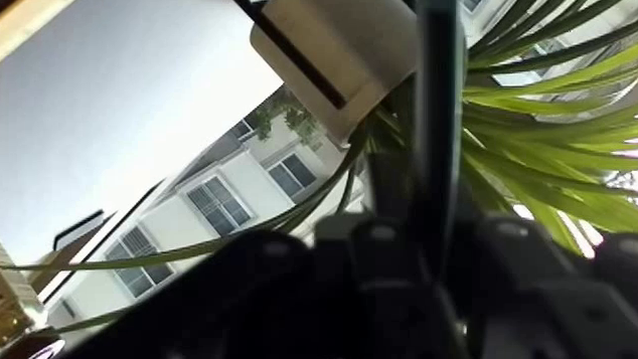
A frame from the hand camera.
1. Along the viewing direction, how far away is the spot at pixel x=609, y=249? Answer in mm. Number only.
124
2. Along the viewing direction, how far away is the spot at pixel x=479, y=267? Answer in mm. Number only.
129
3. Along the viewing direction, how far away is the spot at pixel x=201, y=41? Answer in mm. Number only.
532
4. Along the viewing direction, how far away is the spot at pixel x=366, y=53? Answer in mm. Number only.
461
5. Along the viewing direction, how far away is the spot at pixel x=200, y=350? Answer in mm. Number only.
99
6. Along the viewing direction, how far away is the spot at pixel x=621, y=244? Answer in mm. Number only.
124
